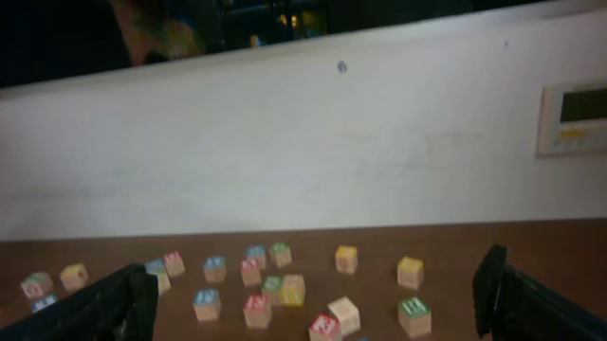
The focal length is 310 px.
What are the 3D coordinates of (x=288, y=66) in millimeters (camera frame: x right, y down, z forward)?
(-23, -196, 583)

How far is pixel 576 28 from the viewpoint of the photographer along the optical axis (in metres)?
0.485

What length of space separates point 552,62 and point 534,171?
194mm

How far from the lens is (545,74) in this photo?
1.678ft

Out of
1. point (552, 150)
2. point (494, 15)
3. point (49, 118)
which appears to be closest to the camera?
point (494, 15)

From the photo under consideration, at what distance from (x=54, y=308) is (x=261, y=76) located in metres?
0.576

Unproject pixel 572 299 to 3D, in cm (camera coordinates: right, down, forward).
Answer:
(36.4, 17.4, 40.9)

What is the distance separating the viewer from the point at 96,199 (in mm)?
756

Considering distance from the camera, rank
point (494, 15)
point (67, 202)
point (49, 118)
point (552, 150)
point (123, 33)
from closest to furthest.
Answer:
point (494, 15) < point (552, 150) < point (123, 33) < point (49, 118) < point (67, 202)

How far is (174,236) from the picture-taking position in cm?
74.2

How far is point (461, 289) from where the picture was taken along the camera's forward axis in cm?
45.4

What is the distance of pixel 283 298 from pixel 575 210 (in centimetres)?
57.4

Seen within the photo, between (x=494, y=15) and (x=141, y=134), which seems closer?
(x=494, y=15)

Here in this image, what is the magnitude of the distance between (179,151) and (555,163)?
0.742 metres

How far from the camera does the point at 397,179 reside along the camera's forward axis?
615mm

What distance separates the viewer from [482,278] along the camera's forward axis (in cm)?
8.9

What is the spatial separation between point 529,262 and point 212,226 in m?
0.624

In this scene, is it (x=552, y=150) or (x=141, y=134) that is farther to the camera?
(x=141, y=134)

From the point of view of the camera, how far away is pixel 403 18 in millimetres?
541

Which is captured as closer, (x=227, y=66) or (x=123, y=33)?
(x=227, y=66)

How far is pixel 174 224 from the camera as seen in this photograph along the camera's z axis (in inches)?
29.31

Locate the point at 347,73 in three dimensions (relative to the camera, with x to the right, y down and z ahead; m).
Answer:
(0.086, -0.178, 0.567)

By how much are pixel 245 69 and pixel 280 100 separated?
9.1 centimetres
